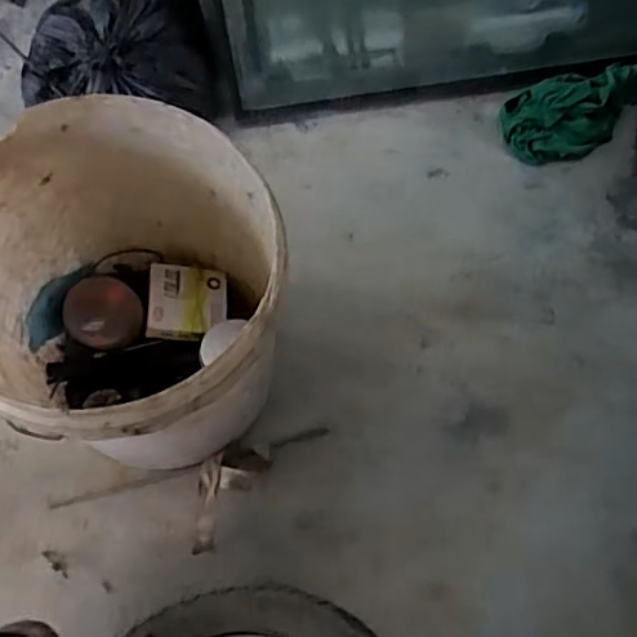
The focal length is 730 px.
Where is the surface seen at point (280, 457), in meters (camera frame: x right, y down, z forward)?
(-0.047, 0.172, 0.909)

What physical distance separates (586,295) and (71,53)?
78.7cm

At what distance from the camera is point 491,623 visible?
84.0 cm

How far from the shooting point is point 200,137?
69.7 centimetres

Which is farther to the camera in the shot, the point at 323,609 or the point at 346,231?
the point at 346,231

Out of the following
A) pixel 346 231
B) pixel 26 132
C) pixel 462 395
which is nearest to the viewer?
pixel 26 132

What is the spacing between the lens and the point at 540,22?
1.869 m

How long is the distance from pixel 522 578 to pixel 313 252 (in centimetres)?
49.8

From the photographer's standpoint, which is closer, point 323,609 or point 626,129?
point 323,609

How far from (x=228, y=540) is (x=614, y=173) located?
2.438 ft

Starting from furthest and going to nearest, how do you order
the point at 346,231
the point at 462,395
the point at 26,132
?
1. the point at 346,231
2. the point at 462,395
3. the point at 26,132

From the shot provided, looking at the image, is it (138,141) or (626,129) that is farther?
(626,129)

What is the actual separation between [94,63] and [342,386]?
1.826 feet

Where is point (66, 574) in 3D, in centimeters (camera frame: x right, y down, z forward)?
(-29.2, 29.7, 86.2)

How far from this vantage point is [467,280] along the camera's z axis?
3.319 feet

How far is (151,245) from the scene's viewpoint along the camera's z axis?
93.3 centimetres

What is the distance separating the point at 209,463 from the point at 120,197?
0.333 metres

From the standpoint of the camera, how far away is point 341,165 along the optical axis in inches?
42.08

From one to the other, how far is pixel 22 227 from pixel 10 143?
11.5 centimetres

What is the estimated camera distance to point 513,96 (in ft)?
3.580

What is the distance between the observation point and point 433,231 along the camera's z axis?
3.381ft

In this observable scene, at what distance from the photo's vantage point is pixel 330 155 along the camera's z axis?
3.529ft

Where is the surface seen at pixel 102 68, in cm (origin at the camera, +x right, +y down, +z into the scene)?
(-29.7, -34.3, 100.2)
